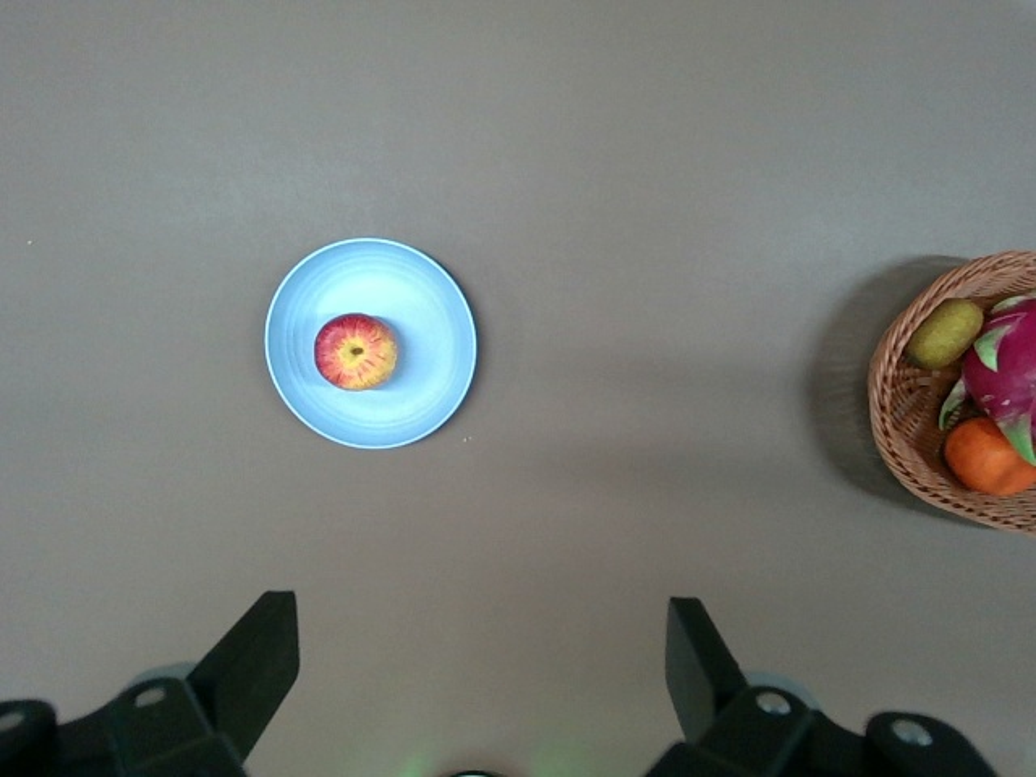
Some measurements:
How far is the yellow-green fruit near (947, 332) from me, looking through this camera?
Around 55.7cm.
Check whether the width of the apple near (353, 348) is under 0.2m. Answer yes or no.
Yes
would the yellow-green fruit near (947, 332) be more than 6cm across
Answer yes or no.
No
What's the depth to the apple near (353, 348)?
It's about 55.2cm away.
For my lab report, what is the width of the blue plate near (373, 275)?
Best guess: 19.8cm.
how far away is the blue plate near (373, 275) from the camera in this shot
Its depth is about 59.8cm.
